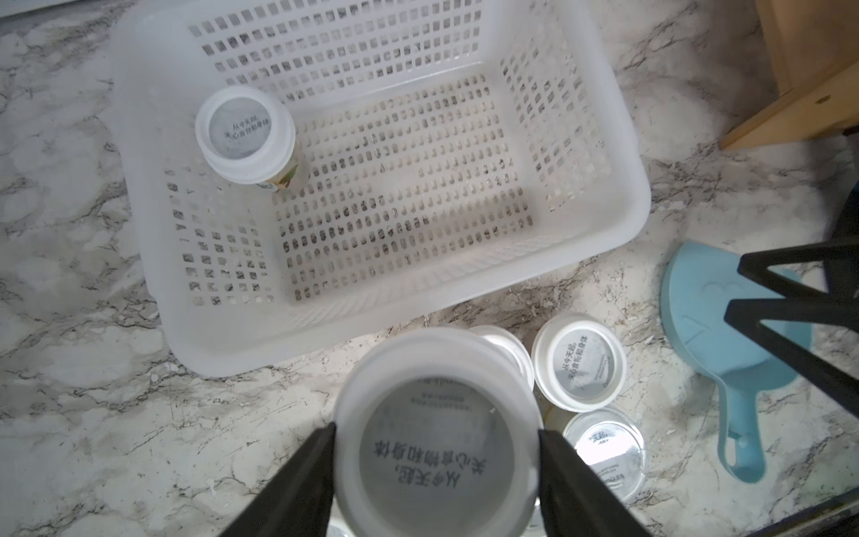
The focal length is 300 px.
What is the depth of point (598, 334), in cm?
23.6
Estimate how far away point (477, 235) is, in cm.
31.7
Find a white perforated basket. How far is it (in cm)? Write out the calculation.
Position in the image: (622, 177)
Edges: (130, 202), (615, 78)
Apparent size = √((615 - 130)² + (202 - 78)²) = 501 px
Real size ≈ 35.1 cm
Distance = focal length · real size / apparent size = 300 · 35.1 / 501 = 21.0 cm
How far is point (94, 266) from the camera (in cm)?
29.9
